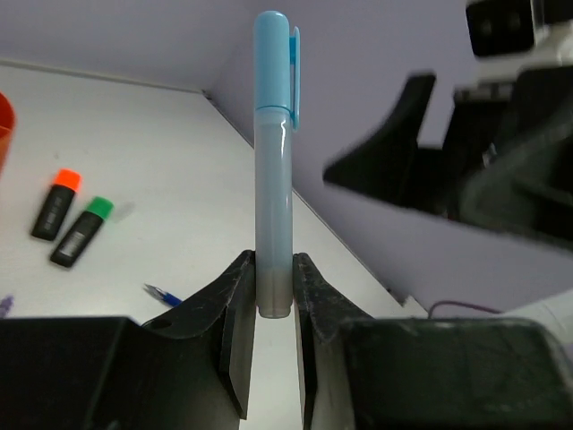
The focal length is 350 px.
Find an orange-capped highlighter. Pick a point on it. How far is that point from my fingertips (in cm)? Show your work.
Where the fingertips would meet: pixel (275, 258), depth ≈ 14.9 cm
Orange-capped highlighter: pixel (56, 205), depth ≈ 38.6 cm
Ahead = object depth − fingertip depth = 38.6 − 14.9 = 23.7 cm
Right of the fingertips ≈ -25.2 cm
Down from the fingertips ≈ -3.2 cm
Distance = √(ahead² + right² + down²) = √(23.7² + (-25.2)² + (-3.2)²) = 34.7 cm
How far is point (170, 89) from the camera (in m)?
0.832
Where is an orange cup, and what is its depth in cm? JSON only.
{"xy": [6, 111], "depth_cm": 33.6}
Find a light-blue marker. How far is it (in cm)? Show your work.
Position in the image: (277, 48)
Opposite edges: (255, 164), (291, 164)
Span in pixels = 291 − 255 = 36 px
Real span ≈ 1.4 cm
Distance = focal length × real span / span in pixels = 350 × 1.4 / 36 = 13.6 cm
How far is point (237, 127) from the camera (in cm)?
92.5
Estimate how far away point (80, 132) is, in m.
0.515
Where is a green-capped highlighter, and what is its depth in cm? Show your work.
Position in the image: (96, 212)
Opposite edges: (73, 225), (91, 239)
Span in pixels = √((91 − 73)² + (239 − 225)²) = 23 px
Real span ≈ 2.5 cm
Distance = focal length × real span / span in pixels = 350 × 2.5 / 23 = 38.0 cm
